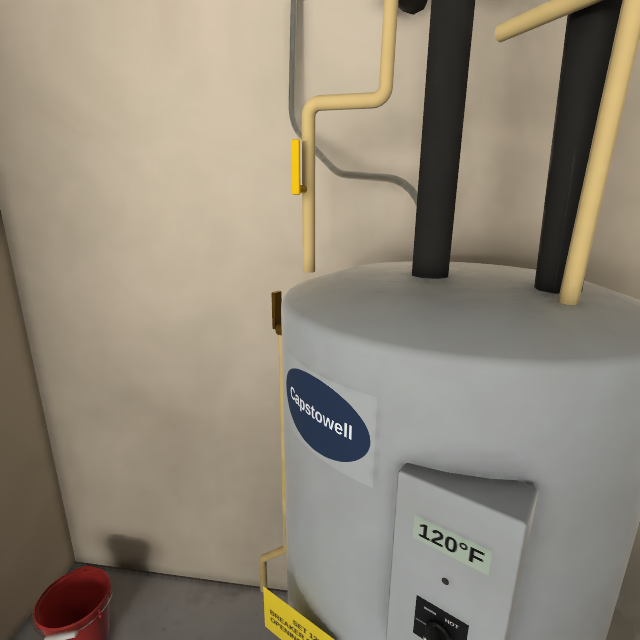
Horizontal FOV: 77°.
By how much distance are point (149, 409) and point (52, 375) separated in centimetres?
37.4

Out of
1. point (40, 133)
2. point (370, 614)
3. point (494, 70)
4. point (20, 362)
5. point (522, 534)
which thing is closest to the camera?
point (522, 534)

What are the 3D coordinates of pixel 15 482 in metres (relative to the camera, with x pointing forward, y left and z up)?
(1.375, 1.049, -0.560)

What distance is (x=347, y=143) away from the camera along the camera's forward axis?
107.8cm

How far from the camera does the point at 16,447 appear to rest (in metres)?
1.373

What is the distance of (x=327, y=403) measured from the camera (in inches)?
19.68

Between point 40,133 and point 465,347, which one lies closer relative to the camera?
point 465,347

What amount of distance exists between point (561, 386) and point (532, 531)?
174 mm

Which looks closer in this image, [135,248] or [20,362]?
[135,248]

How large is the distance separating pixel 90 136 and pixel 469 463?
4.306ft

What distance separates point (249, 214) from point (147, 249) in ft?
1.151

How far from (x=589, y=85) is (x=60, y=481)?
6.413 feet

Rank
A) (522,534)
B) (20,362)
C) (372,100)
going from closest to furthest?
1. (522,534)
2. (372,100)
3. (20,362)

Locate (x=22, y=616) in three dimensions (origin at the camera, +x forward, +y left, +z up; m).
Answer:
(1.429, 1.065, -1.061)

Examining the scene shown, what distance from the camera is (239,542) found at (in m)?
1.527

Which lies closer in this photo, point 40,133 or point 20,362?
point 40,133

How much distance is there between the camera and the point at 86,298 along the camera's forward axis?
1322 millimetres

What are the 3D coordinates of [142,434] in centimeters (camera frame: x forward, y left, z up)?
(144.7, 64.3, -41.5)

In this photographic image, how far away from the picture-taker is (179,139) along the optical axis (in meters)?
1.137

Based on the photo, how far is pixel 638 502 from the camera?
48.7cm

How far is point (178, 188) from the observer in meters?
1.176

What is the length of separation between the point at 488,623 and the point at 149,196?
1.244 m

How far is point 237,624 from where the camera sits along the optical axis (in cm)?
143.5
